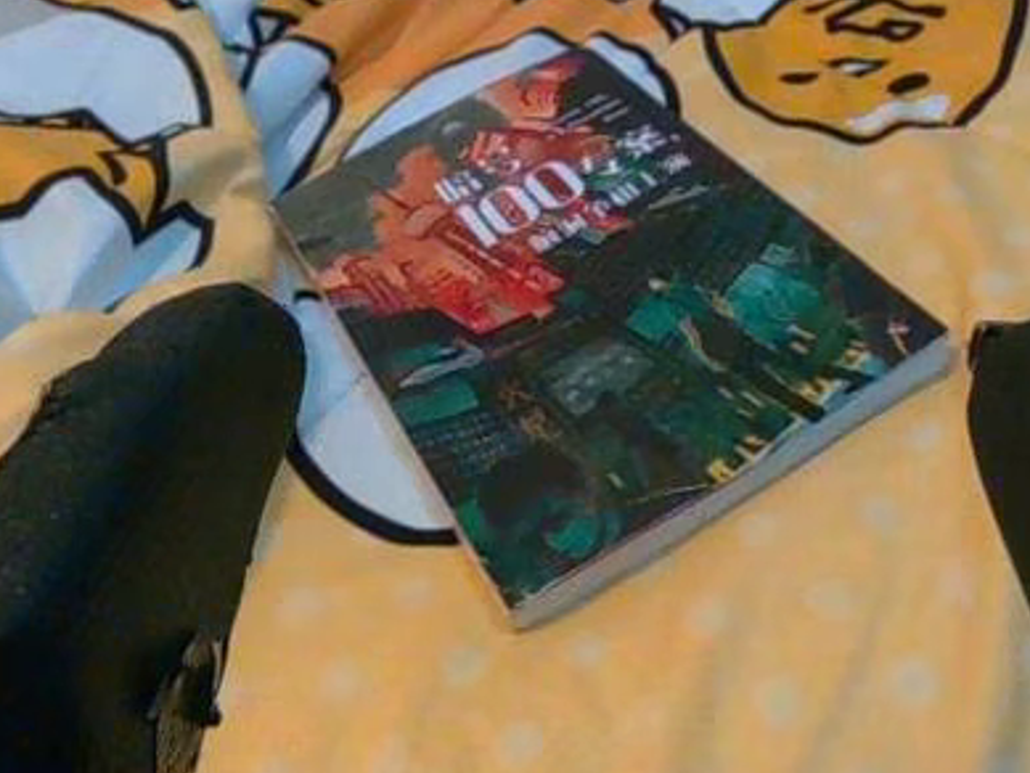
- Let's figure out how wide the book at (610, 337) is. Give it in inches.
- 5.5 inches
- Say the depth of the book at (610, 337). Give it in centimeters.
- 32.0 centimeters
